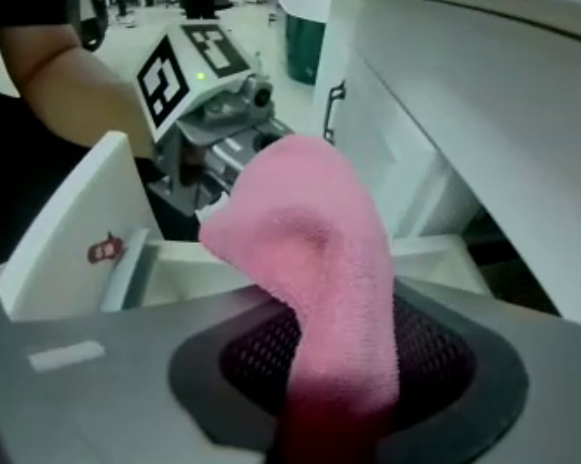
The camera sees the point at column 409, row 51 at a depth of 16.7 centimetres.
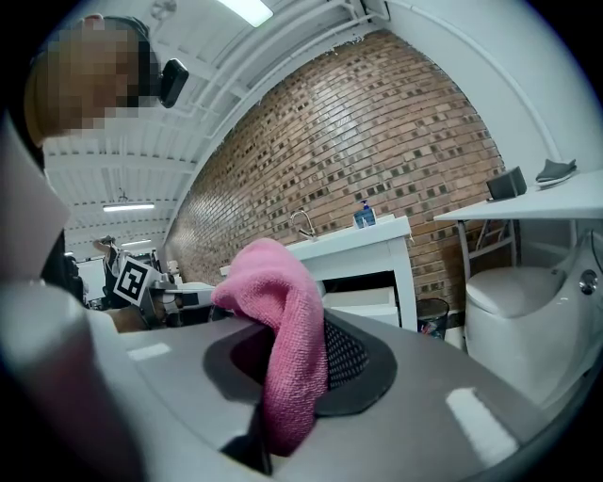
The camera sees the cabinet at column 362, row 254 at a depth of 43.1 centimetres.
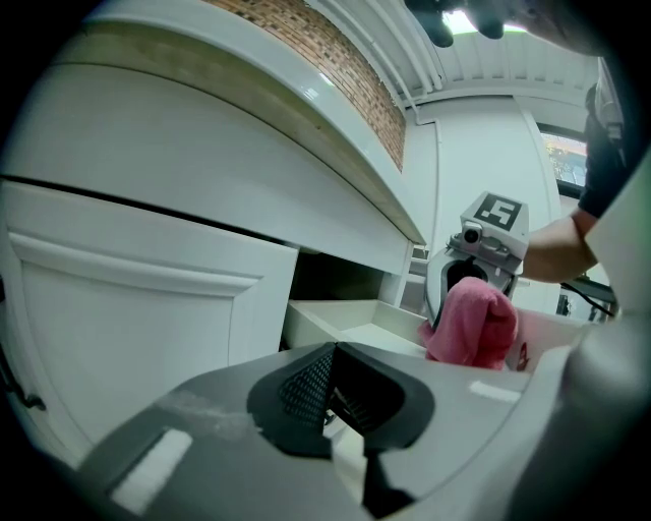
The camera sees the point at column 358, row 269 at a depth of 42.7 centimetres.
